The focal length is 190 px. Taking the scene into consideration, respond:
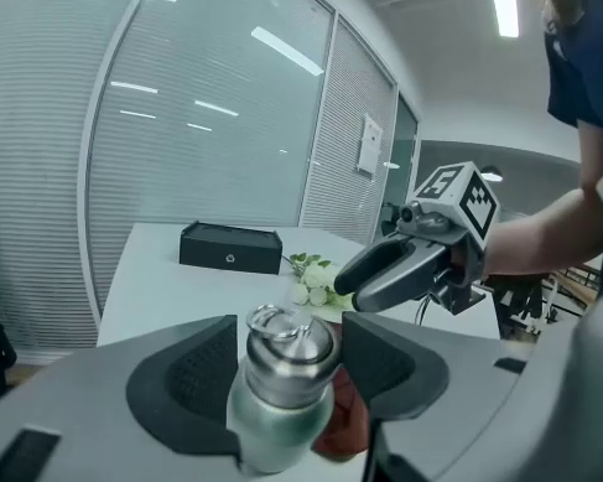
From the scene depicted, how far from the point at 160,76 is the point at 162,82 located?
3.0 cm

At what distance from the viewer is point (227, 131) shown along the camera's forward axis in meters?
0.727

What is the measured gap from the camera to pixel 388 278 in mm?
167

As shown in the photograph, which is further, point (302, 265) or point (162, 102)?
point (162, 102)

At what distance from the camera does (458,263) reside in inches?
6.41

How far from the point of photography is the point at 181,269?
14.93 inches

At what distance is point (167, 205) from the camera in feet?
2.195

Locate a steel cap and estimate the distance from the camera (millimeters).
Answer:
(287, 347), 88 millimeters

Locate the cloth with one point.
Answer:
(348,421)

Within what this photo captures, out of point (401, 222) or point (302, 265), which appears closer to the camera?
point (401, 222)

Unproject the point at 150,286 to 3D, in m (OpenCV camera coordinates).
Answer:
(-0.283, 0.092, 0.290)

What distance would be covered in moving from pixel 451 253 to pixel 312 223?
1.114m

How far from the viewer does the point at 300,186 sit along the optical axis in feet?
3.620

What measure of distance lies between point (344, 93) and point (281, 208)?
97.9cm

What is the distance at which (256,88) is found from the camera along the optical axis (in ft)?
2.396

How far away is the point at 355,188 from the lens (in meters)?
1.509

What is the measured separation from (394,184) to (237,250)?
217.8 cm

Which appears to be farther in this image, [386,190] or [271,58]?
[386,190]

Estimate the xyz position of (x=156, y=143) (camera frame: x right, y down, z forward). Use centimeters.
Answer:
(-57.1, -38.0, 56.0)
